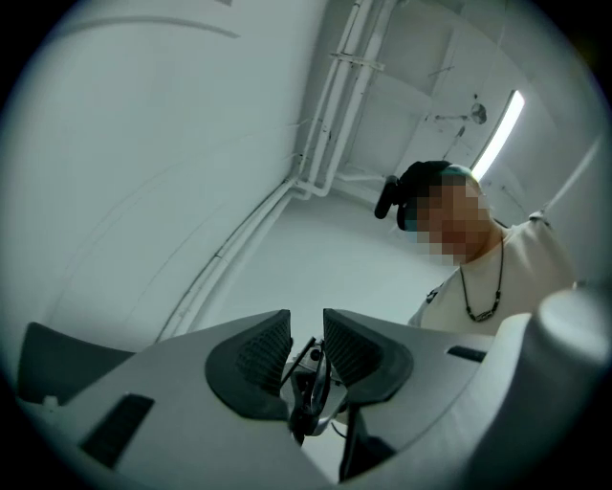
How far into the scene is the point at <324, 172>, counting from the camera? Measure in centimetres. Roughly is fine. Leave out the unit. 157
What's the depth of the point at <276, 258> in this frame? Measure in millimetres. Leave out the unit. 1137
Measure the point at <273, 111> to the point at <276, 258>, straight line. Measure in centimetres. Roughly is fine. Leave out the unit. 106
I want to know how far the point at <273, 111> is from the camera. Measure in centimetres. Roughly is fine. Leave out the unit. 73
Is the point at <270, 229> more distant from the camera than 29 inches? Yes.
